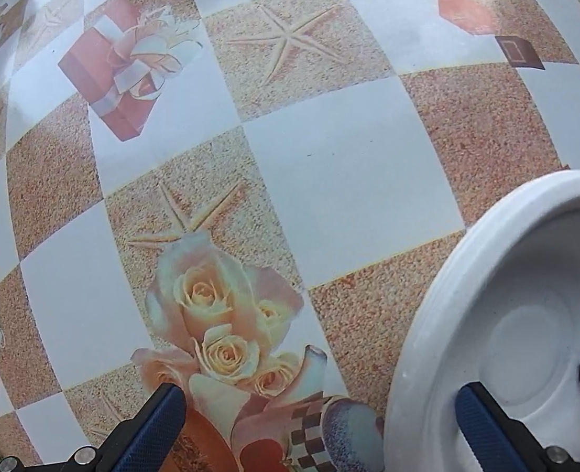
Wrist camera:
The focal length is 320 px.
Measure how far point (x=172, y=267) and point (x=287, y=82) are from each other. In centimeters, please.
About 8.2 centimeters.
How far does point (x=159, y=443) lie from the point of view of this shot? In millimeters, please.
Depth: 80 millimeters.
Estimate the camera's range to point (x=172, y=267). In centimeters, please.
11.3 centimeters.
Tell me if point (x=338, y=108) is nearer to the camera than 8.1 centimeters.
No.
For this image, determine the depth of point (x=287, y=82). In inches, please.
I'd say 4.5 inches.
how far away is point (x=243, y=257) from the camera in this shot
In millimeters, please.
Close to 112 millimeters.
